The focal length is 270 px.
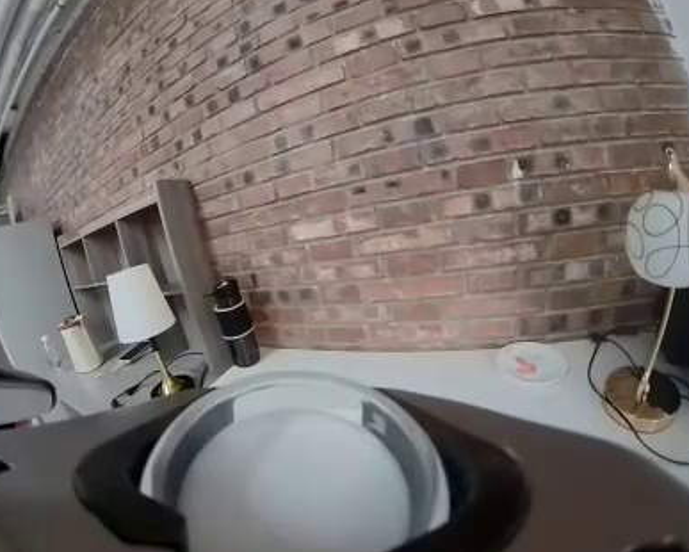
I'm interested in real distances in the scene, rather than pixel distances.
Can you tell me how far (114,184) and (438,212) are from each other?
1207 millimetres

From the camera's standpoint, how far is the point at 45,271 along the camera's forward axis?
983 mm

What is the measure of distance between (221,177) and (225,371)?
592 millimetres

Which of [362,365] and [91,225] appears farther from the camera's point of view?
[91,225]

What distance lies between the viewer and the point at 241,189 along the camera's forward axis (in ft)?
2.246

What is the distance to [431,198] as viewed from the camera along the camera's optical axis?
1.870 feet

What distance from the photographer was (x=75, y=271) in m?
0.905

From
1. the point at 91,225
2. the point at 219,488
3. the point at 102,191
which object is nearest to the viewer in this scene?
the point at 219,488

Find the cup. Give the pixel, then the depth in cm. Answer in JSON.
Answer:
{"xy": [299, 495], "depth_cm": 7.7}

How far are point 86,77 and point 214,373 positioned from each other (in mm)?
1478

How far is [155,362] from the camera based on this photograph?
0.828 m

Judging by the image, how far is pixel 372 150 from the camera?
0.570 m

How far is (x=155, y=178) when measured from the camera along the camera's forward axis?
76.3 cm

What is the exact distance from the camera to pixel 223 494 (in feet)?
0.232

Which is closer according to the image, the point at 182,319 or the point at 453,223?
the point at 453,223

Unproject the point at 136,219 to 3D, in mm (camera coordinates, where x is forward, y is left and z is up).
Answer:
(751, 719, 193)

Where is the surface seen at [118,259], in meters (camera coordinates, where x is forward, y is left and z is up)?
(0.915, 0.972, 0.064)

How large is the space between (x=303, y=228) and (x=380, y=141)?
27.9cm
